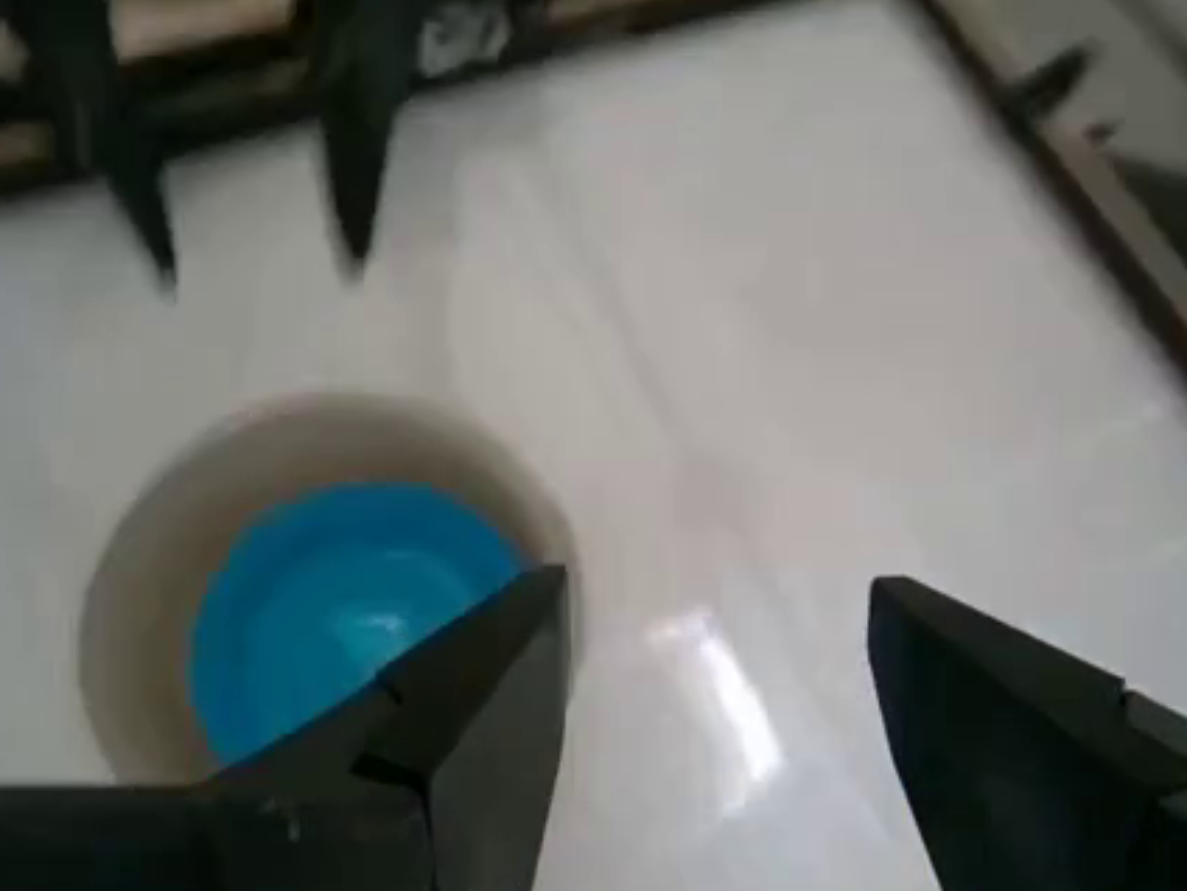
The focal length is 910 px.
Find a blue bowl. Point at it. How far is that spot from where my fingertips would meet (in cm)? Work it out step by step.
Where the fingertips would meet: pixel (720, 606), depth: about 10.9 cm
Blue bowl: pixel (356, 570), depth: about 36.4 cm
Forward = object depth - fingertip depth = 36.4 - 10.9 = 25.5 cm
Right of the fingertips: about -12.2 cm
Down from the fingertips: about 2.9 cm
Straight-line distance = sqrt(forward^2 + right^2 + down^2) = sqrt(25.5^2 + (-12.2)^2 + 2.9^2) = 28.4 cm
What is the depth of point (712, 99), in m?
0.609
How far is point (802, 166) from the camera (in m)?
0.589
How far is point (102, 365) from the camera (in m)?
0.485
